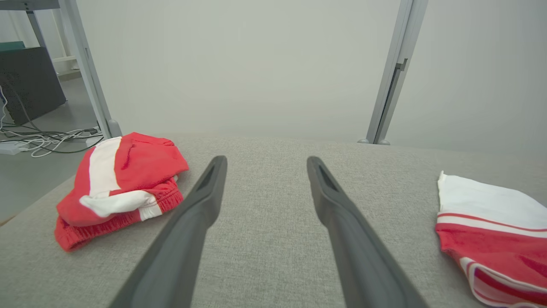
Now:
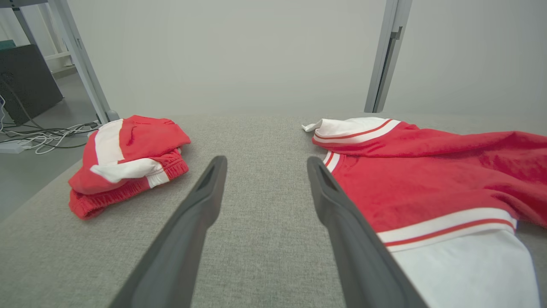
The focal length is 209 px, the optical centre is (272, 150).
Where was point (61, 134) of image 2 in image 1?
[60, 138]
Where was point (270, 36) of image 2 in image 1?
[277, 59]
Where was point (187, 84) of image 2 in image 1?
[191, 100]
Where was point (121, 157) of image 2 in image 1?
[114, 184]
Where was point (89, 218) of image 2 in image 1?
[74, 249]
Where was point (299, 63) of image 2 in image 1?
[304, 87]
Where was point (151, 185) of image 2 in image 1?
[142, 217]
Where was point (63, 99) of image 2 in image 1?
[65, 102]
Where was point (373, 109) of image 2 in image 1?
[374, 139]
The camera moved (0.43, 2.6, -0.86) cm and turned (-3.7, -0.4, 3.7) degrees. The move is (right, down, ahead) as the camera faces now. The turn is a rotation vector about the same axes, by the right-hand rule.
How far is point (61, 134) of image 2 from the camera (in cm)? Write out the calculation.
Same point in image 1: (60, 138)
Lens distortion: too large to triangulate
Depth by eye ≈ 112.8 cm
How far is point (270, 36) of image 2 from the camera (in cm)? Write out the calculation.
Same point in image 1: (277, 59)
Lens distortion: small
Without the rotation = (277, 59) rotated by (3.7, 0.4, -3.7) degrees = (272, 42)
Disparity in y = 42 − 36 = 6 px, too small to triangulate
Depth by eye ≈ 61.0 cm
